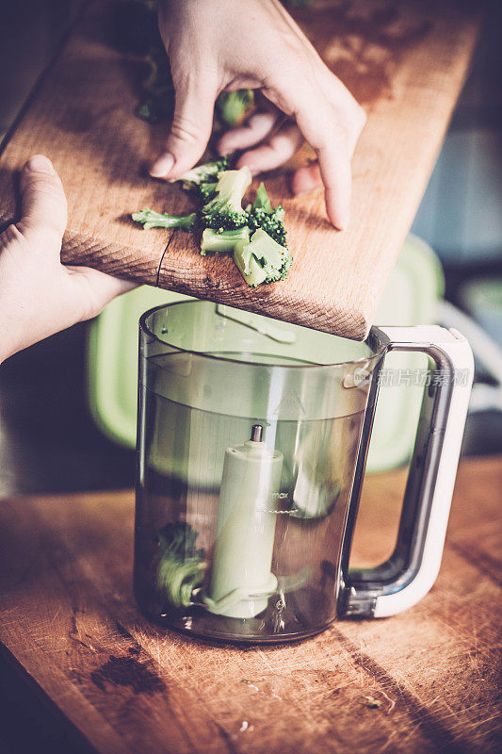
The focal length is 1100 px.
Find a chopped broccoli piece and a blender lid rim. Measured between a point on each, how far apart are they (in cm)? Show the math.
Chopped broccoli piece: at (179, 564), depth: about 54.9 cm
Blender lid rim: at (264, 364), depth: about 50.2 cm
Offset in the image plane: about 10.8 cm
Depth offset = 54.9 - 50.2 = 4.7 cm
Distance = sqrt(offset in the image plane^2 + depth offset^2) = sqrt(10.8^2 + 4.7^2) = 11.8 cm
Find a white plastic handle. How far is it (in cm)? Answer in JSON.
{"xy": [422, 475], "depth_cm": 56.2}
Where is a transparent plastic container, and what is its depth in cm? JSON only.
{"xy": [248, 471], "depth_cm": 52.4}
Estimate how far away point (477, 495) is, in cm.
74.1
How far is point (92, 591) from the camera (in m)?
0.590
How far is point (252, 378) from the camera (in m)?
0.510
